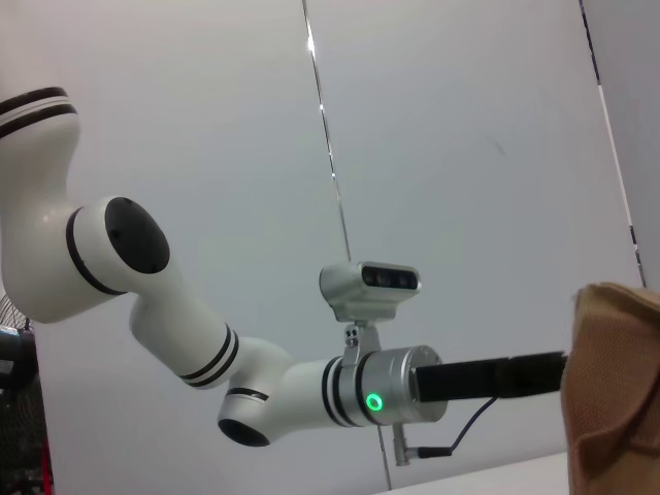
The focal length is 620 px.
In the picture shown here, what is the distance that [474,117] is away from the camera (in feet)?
2.92

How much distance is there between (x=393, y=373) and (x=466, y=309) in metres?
0.41

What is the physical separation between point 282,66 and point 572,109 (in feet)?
1.39

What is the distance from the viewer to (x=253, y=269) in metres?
0.83

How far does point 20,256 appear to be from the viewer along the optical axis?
0.46 metres

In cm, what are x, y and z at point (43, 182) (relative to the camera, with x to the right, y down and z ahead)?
(-21.3, -4.9, 45.7)

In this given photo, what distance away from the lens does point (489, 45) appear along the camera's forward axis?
0.90 meters

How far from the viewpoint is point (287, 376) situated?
0.55m

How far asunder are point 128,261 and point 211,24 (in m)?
0.50

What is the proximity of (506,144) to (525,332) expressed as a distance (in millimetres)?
268

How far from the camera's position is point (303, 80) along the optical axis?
2.815 ft

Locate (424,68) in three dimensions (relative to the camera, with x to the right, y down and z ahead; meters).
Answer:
(0.123, -0.254, 0.884)

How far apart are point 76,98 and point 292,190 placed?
301 mm

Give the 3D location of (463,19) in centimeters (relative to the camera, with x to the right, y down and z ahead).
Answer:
(18.0, -32.8, 89.6)

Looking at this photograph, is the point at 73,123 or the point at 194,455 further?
the point at 194,455

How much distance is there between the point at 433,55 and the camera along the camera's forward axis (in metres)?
0.89

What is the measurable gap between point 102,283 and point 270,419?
18.9cm

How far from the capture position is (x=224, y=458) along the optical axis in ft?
2.64

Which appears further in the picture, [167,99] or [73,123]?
[167,99]

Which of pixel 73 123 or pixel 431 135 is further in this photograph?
pixel 431 135

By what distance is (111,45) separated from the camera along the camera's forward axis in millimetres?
826
